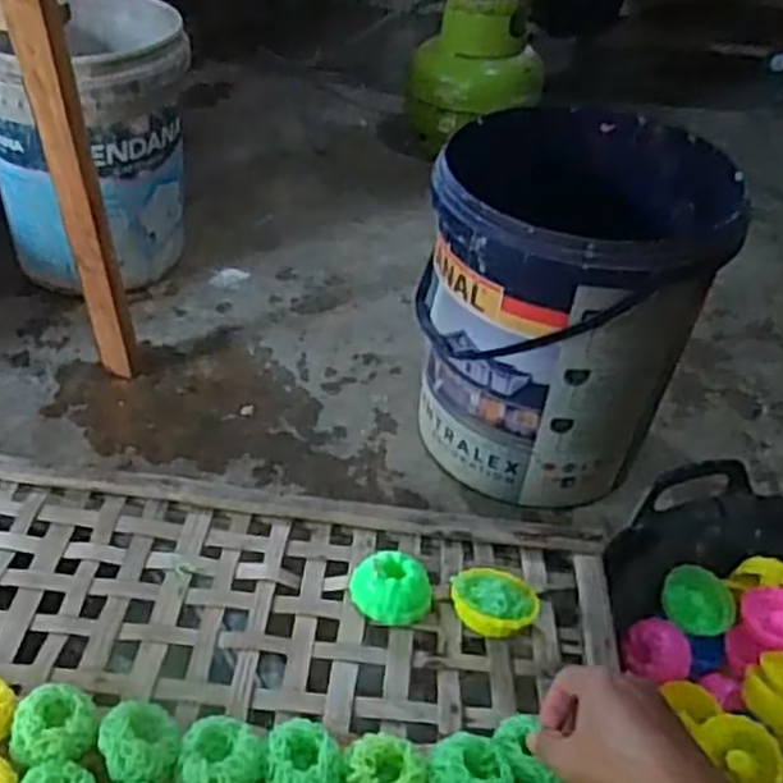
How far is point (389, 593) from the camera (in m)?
0.66
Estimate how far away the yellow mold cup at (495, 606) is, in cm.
66.7
